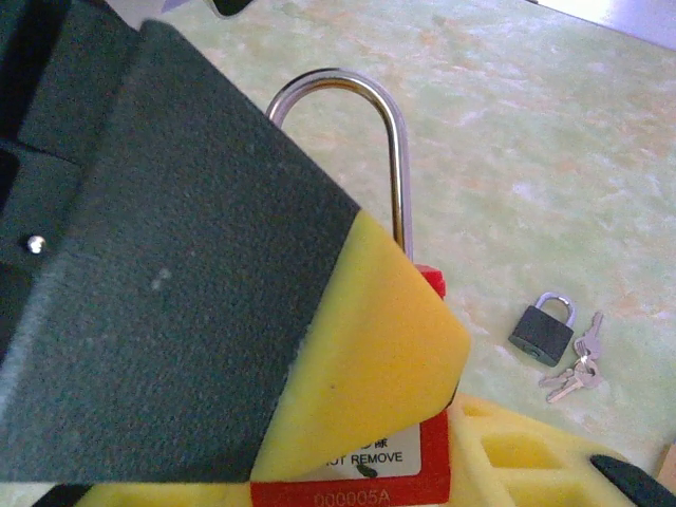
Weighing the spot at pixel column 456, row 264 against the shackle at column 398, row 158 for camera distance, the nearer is the shackle at column 398, row 158.
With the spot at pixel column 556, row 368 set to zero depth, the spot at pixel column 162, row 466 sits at -21.4cm.
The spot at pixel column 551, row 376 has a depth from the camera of 26.0cm.
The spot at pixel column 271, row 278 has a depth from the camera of 5.2cm.
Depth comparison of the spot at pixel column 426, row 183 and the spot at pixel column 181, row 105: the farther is the spot at pixel column 426, row 183.
